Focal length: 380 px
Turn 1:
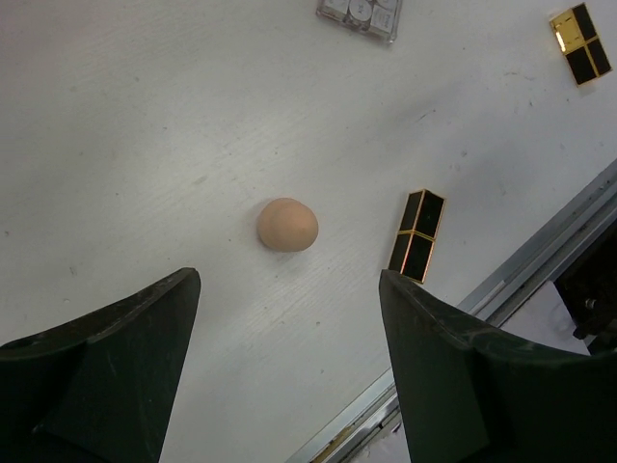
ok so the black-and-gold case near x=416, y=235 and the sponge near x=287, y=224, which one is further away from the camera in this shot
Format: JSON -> {"estimate": "black-and-gold case"}
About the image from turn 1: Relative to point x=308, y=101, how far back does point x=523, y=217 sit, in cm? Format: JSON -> {"estimate_cm": 6.2}
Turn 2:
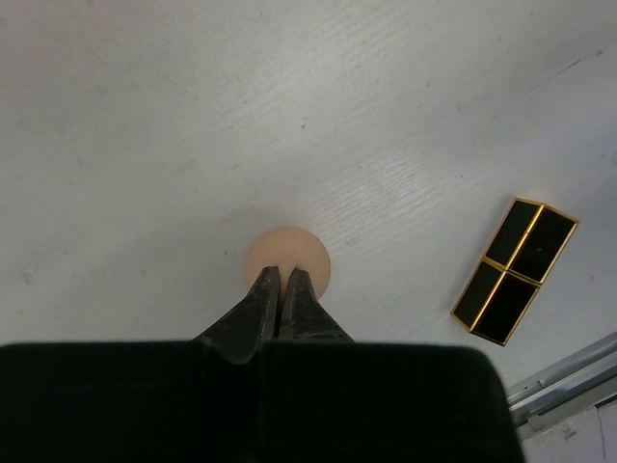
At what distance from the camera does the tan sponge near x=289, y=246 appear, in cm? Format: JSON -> {"estimate_cm": 18.1}
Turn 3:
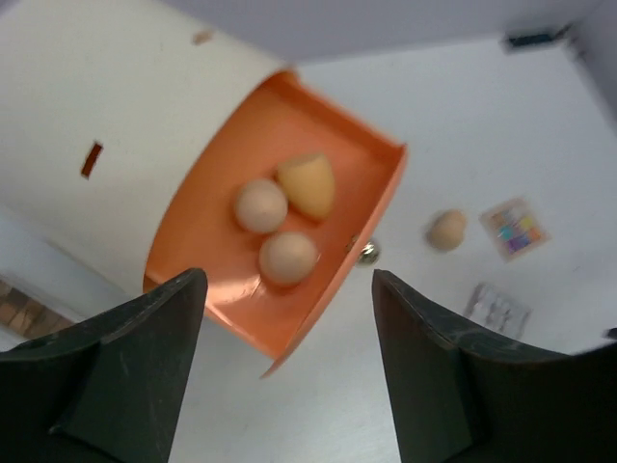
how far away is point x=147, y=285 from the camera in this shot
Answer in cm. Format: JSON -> {"estimate_cm": 25.6}
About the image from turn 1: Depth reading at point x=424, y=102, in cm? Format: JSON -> {"estimate_cm": 33.5}
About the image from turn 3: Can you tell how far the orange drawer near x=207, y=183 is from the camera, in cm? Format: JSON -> {"estimate_cm": 29.2}
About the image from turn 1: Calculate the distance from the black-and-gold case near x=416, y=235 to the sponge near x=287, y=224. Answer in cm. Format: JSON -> {"estimate_cm": 11.7}
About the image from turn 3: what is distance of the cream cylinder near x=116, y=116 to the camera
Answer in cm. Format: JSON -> {"estimate_cm": 23.0}
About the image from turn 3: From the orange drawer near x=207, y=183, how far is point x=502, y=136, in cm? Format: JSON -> {"estimate_cm": 49.1}
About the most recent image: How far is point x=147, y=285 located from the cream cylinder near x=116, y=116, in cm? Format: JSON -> {"estimate_cm": 11.0}
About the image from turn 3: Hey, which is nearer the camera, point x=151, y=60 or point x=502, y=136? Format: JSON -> {"estimate": "point x=151, y=60"}
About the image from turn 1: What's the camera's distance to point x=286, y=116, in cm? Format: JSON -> {"estimate_cm": 29.6}
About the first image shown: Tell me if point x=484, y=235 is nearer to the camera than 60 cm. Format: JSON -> {"estimate": true}
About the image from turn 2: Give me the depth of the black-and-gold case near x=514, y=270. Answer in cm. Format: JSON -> {"estimate_cm": 19.0}
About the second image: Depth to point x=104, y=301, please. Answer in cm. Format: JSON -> {"estimate_cm": 20.3}
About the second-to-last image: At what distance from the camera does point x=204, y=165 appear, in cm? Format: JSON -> {"estimate_cm": 19.0}
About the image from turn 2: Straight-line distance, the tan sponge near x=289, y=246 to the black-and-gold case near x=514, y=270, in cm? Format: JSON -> {"estimate_cm": 11.4}
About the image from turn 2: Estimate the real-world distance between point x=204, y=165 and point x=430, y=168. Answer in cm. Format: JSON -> {"estimate_cm": 11.6}
